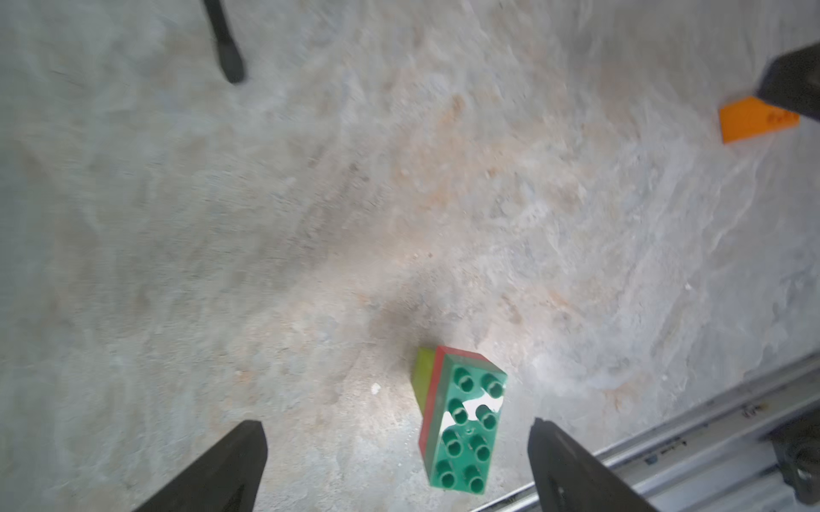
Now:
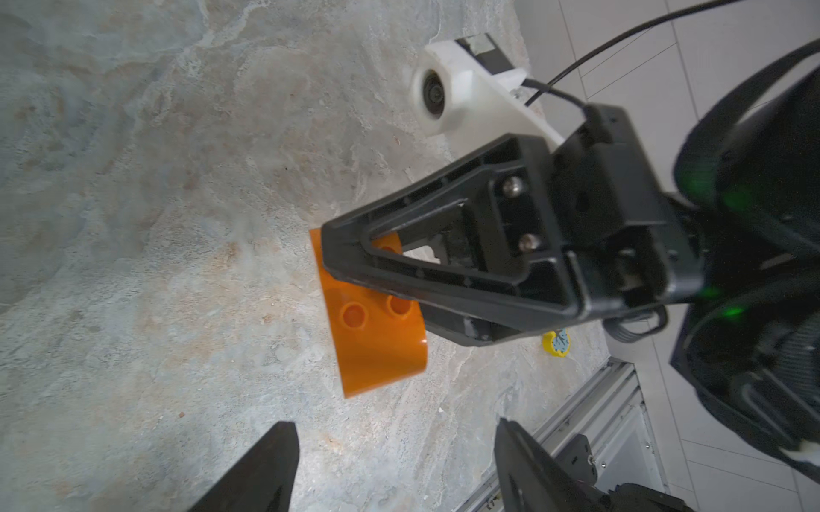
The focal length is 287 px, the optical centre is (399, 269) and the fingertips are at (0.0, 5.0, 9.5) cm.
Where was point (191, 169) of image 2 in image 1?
[416, 24]
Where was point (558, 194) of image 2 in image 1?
out of view
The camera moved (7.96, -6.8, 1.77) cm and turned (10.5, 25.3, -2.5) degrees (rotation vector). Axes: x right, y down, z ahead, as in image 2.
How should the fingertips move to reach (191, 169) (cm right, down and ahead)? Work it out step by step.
Same point in image 1: (416, 24)
Lens distortion: small
Without the rotation = (416, 24) rotated by (-10.5, -25.3, 2.5) degrees = (299, 90)
Disparity in x = 299 - 191 = 108 px
Pixels from centre = 299 - 399 = -100 px
Depth = (focal length * move right - pixels from centre * move ahead) / disparity = (287 * 7.96 - (-100) * 1.77) / 108 = (2284.52 - (-177)) / 108 = 2461.52 / 108 = 22.8 cm
Right of the camera ~ -16.5 cm
Down from the camera ~ -7.5 cm
From the fingertips = (right, down, depth) - fingertips = (-16.5, -7.5, 22.8) - (0.0, 5.0, 9.5) = (-16.5, -12.5, 13.3) cm
Would closing now pinch that exact spot? no
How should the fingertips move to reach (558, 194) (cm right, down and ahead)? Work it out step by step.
Same point in image 1: out of view, so can't triangulate
Depth ~ 10.6 cm
Right of the camera ~ 5.9 cm
Down from the camera ~ -2.6 cm
From the fingertips = (right, down, depth) - fingertips = (5.9, -2.6, 10.6) - (0.0, 5.0, 9.5) = (5.9, -7.6, 1.1) cm
Would closing now pinch that exact spot? no
